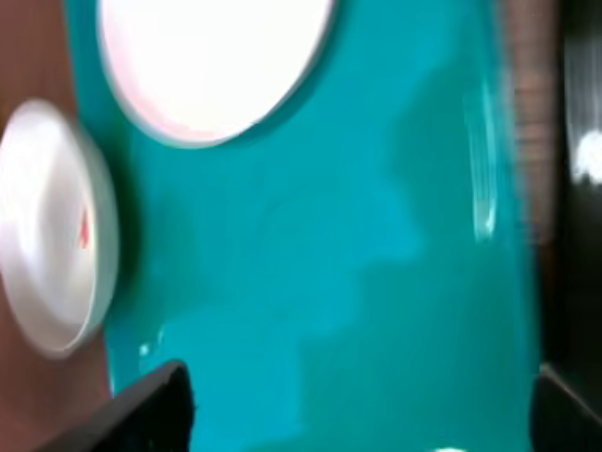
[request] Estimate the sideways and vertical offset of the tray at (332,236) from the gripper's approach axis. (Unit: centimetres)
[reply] left 1.7 cm, down 6.6 cm
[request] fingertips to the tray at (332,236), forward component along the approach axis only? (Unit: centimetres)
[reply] approximately 18.2 cm
